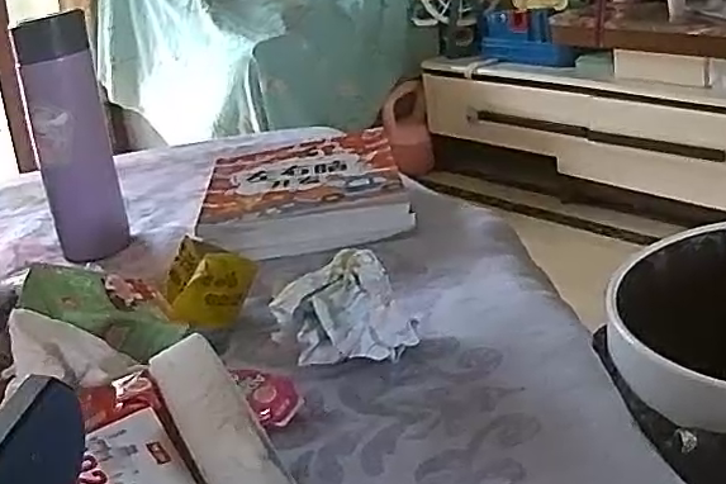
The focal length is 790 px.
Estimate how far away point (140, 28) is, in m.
2.260
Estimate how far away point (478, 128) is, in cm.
198.5
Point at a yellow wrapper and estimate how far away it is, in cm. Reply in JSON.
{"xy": [203, 284], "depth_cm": 44.1}
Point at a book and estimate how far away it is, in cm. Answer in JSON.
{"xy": [316, 193], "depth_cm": 58.9}
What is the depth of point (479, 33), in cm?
206.2
